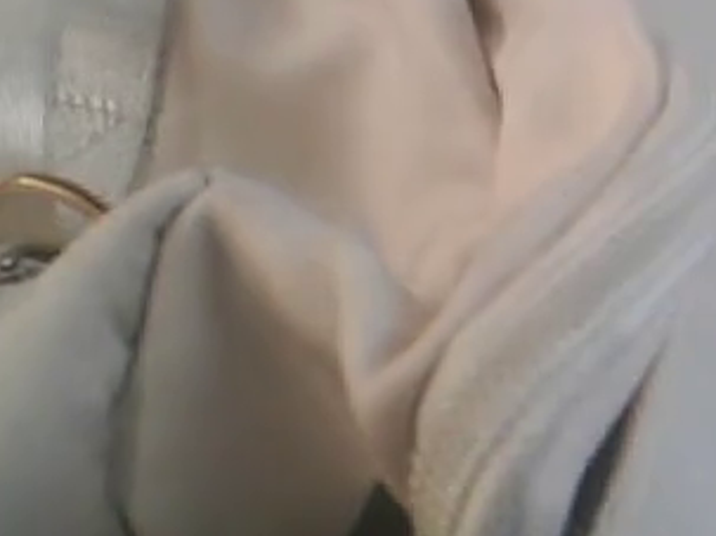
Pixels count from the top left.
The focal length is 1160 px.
closer one? the surface at [251, 161] / the surface at [714, 525] -> The surface at [251, 161] is nearer the lens.
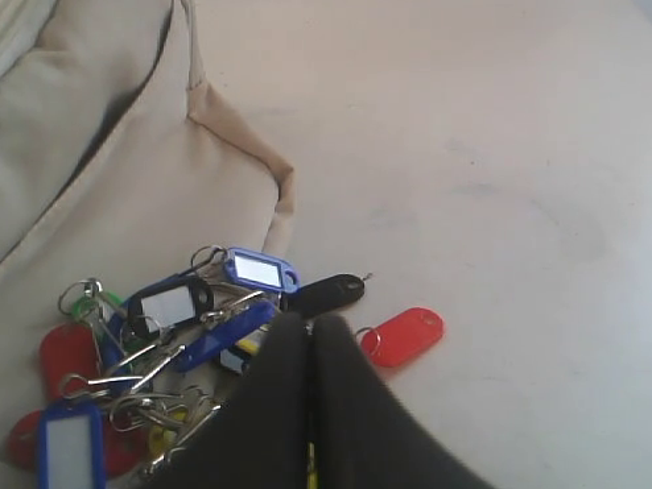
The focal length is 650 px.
closer one? the surface at [586, 157] / the surface at [527, 281] -> The surface at [527, 281] is nearer the lens.
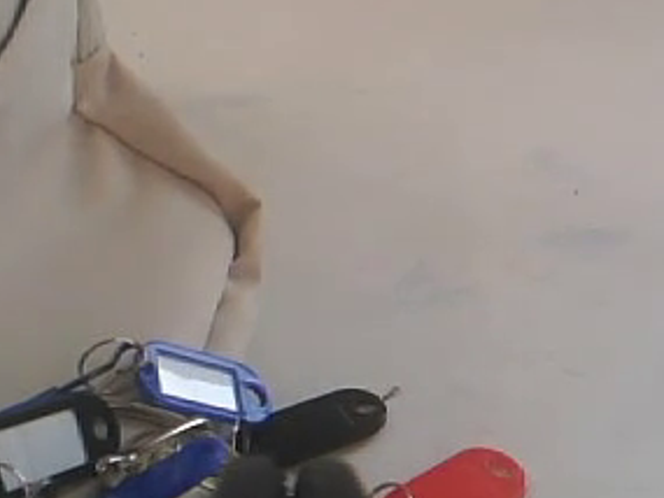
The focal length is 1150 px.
closer one? the surface at [119, 496] / the surface at [304, 261] -> The surface at [119, 496] is nearer the lens.
